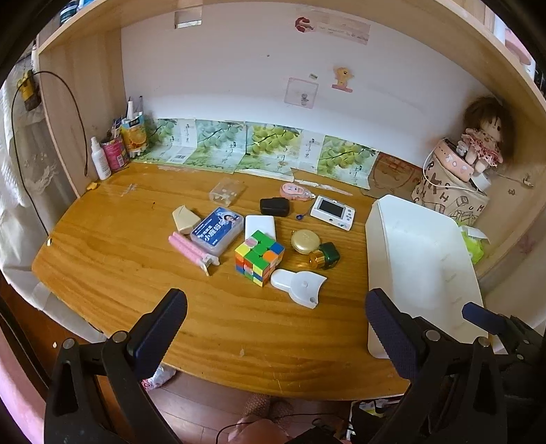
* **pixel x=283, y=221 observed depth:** 43.1 centimetres.
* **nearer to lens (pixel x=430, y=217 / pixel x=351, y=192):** Pixel x=430, y=217.
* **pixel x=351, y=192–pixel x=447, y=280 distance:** 33.5 centimetres.
